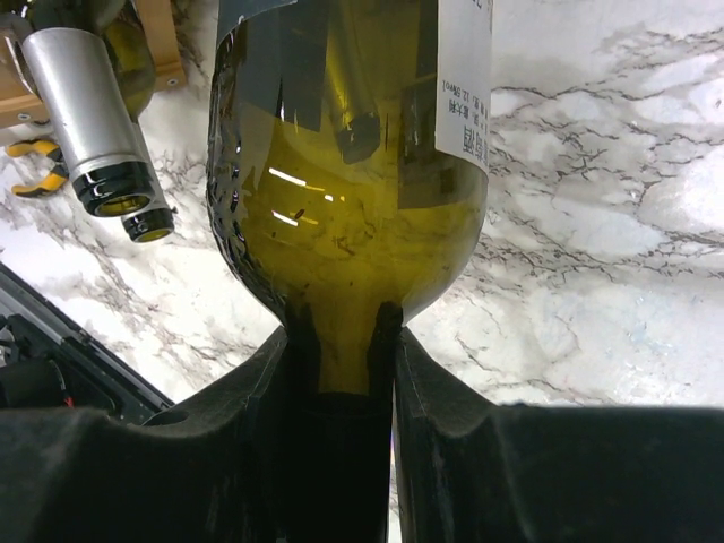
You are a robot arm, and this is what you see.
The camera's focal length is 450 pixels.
the spot at [65, 52] vs the spot at [123, 419], which is further away
Answer:
the spot at [123, 419]
Let me know the depth of the spot at [427, 263].
Answer:
about 10.2 centimeters
Work out how far the spot at [274, 134] is from the camera's viewpoint.
Answer:
about 9.4 centimeters
